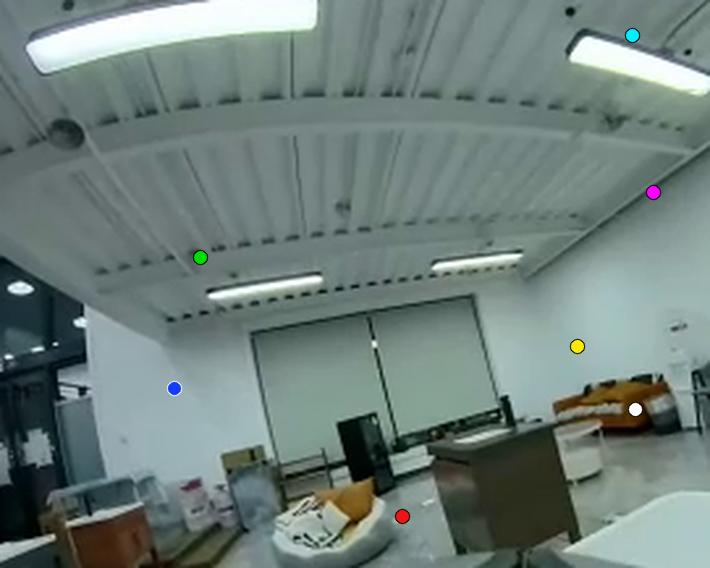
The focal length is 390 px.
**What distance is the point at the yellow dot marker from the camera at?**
16.4 ft

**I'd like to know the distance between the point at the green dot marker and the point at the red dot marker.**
10.3 ft

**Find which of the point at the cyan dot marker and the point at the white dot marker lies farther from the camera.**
the point at the white dot marker

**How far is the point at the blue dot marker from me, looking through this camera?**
18.1 ft

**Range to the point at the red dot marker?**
11.0 ft

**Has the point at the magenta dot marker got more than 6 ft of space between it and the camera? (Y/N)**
Y

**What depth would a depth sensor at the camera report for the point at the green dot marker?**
13.6 ft

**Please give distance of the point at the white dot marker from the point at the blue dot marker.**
19.2 ft

